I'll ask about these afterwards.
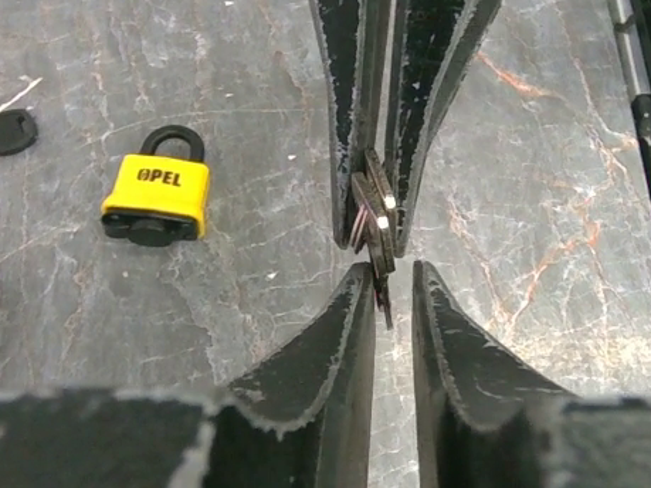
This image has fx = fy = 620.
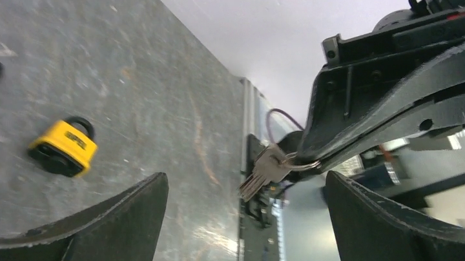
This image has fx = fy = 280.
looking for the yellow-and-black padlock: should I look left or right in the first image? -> left
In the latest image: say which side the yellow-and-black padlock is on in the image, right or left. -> left
